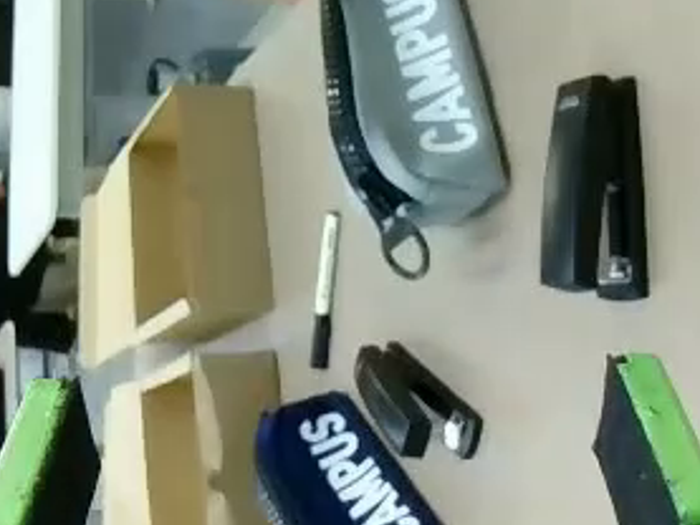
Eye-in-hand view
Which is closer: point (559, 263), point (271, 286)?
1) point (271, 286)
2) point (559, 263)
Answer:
2)
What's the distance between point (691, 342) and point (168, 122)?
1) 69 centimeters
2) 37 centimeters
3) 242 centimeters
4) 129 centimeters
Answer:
1)
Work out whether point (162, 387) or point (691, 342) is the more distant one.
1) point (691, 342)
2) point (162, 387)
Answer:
2)
